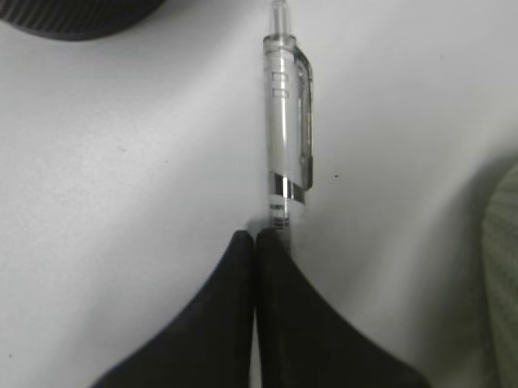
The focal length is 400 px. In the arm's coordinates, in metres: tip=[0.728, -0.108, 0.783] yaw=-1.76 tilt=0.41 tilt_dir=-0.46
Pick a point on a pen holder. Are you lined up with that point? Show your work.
Pen holder: pixel (57, 19)
Going straight down, the gripper lands at: (254, 258)
Error right in the picture ≈ -0.053 m
Error up in the picture ≈ 0.067 m
Picture right, in the arm's axes = (cos(yaw), sin(yaw)) = (cos(-1.76), sin(-1.76)) = (-0.188, -0.982)
Picture up, in the arm's axes = (-sin(yaw), cos(yaw)) = (0.982, -0.188)
Move = error right × picture right + error up × picture up = -0.053 × (-0.188, -0.982) + 0.067 × (0.982, -0.188) = (0.076, 0.039) m
New position = tip + move = (0.728, -0.108) + (0.076, 0.039) = (0.804, -0.069) m
Length of the move = √(0.076² + 0.039²) = 0.085 m
Lined up (within 0.02 m)? 0.085 ≥ 0.02, so no
